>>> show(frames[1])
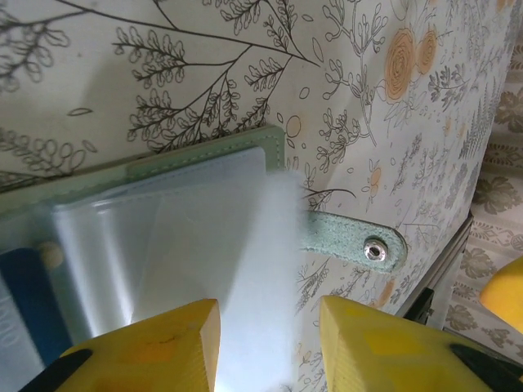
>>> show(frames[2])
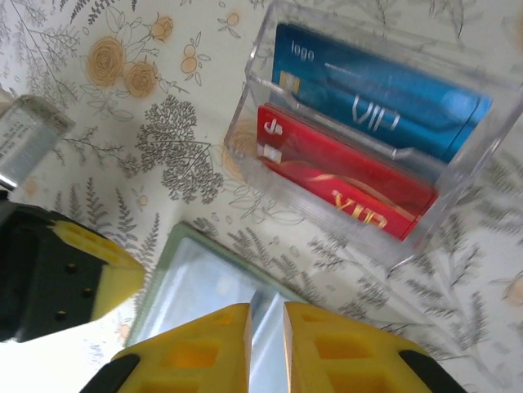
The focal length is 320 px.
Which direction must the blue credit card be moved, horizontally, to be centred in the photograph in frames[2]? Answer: left
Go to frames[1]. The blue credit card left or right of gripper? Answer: left
